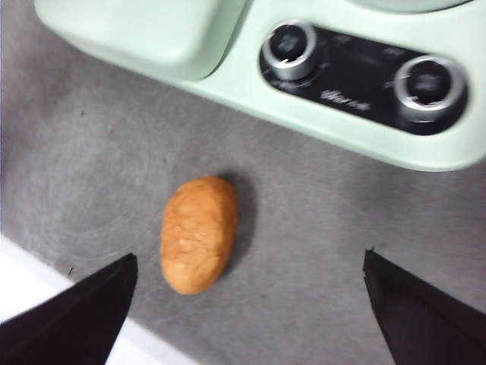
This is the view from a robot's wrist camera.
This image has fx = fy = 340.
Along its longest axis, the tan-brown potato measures 0.087 m.
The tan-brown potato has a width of 0.055 m.
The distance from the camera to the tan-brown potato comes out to 0.251 m.
